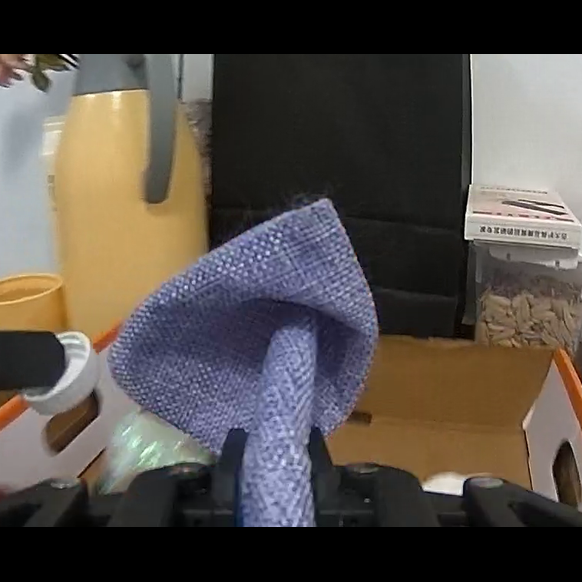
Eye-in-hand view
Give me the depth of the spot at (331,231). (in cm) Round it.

14

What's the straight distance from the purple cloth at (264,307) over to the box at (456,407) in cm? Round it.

31

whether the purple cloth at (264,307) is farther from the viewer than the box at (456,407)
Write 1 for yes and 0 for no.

0

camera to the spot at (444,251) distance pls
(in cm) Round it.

50

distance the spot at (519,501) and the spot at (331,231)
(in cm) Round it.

8

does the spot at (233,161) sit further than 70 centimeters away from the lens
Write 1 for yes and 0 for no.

0

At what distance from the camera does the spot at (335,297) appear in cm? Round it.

14

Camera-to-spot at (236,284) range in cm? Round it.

14

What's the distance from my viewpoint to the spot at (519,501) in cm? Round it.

8

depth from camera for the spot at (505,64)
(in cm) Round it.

53

